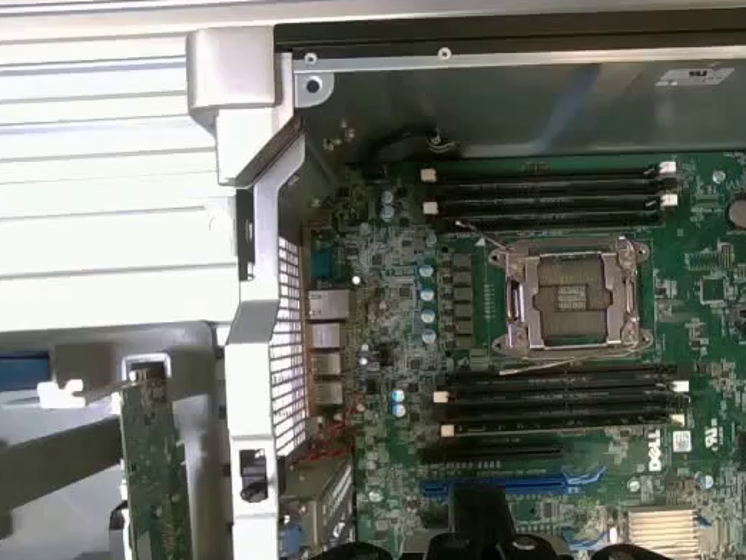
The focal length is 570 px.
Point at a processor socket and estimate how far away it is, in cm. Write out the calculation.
Pixel: (572, 287)
Edges: (506, 300), (637, 296)
Size in the image = sqrt((637 - 506)^2 + (300 - 296)^2) = 131 px
True size ≈ 8.3 cm
Distance = focal length * true size / size in the image = 570 * 8.3 / 131 = 36.1 cm
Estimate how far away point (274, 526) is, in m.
0.209
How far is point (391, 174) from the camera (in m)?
0.359
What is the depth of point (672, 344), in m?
0.360
